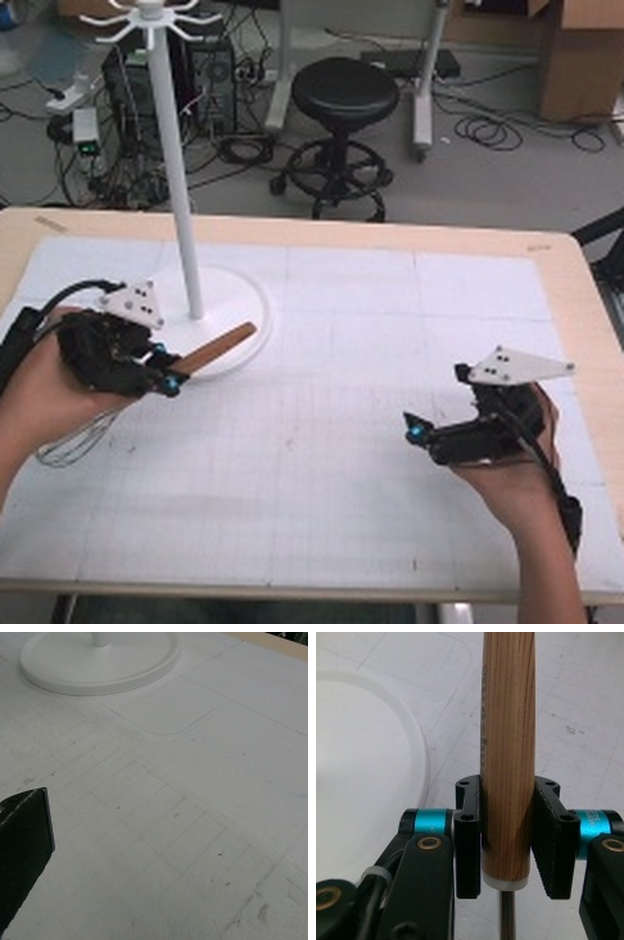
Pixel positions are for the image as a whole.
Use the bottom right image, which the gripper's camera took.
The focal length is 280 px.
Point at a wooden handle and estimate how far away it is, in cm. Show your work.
Position in the image: (507, 748)
Edge pixels: (481, 759), (533, 759)
Apparent span = 533 - 481 = 52 px
Actual span ≈ 1.6 cm
Distance = focal length × actual span / apparent span = 280 × 1.6 / 52 = 8.6 cm
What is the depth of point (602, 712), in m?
0.252
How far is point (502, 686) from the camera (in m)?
0.083
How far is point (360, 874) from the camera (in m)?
0.196
